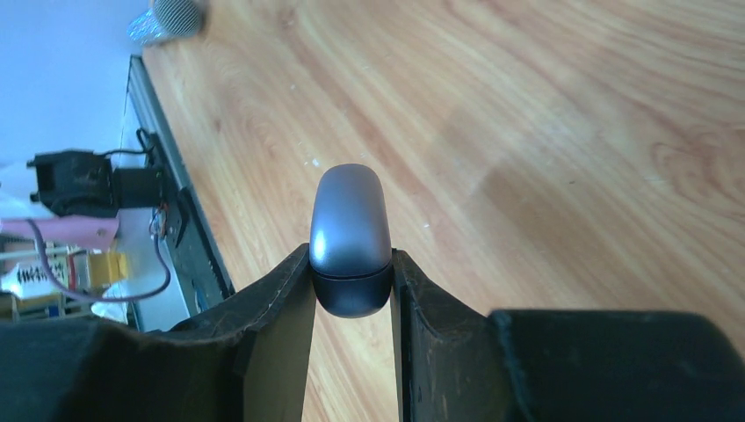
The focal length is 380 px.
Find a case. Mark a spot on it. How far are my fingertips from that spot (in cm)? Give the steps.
Where the fingertips would meet: pixel (353, 254), depth ≈ 14.9 cm
Case: pixel (350, 219), depth ≈ 12.2 cm
Ahead = object depth - fingertip depth = 12.2 - 14.9 = -2.7 cm
Right of the fingertips ≈ 0.0 cm
Down from the fingertips ≈ -1.5 cm
Straight-line distance = sqrt(ahead^2 + right^2 + down^2) = sqrt((-2.7)^2 + 0.0^2 + (-1.5)^2) = 3.1 cm
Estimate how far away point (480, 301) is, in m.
0.20
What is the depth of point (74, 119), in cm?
74.4
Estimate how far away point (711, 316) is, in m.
0.13
